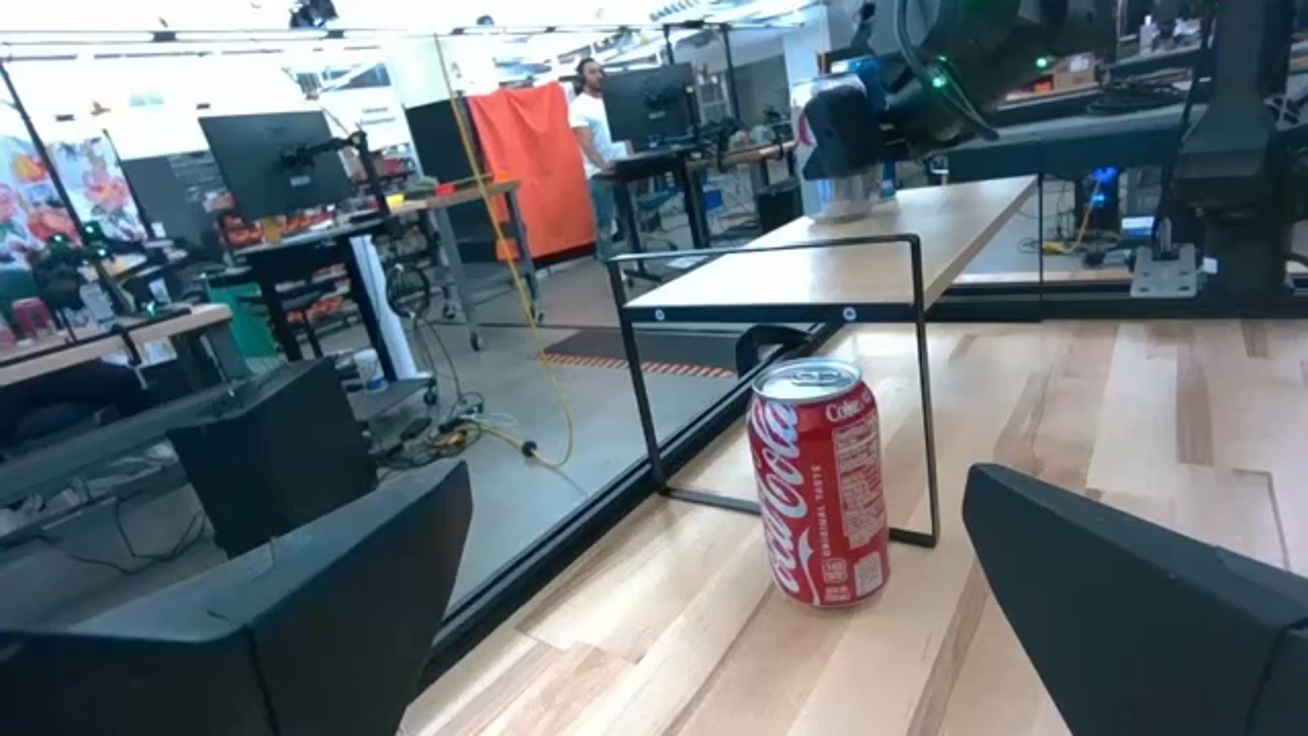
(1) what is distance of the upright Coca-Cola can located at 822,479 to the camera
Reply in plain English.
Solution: The depth is 12.4 inches.
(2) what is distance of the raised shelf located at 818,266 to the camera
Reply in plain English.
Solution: The depth is 16.7 inches.
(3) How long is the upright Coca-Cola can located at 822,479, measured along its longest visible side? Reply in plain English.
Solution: Somewhere around 5.1 inches.
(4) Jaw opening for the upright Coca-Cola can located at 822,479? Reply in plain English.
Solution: Approximately 2.4 inches.
